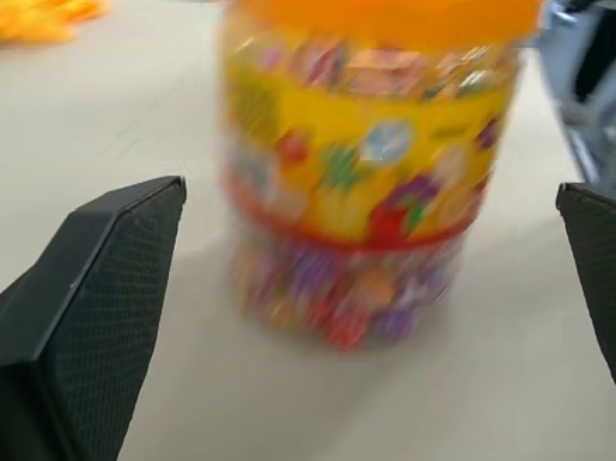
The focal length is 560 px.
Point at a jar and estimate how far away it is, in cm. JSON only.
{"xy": [371, 106], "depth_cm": 20.3}
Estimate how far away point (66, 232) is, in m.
0.07
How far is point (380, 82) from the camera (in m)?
0.20
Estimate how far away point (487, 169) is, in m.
0.24
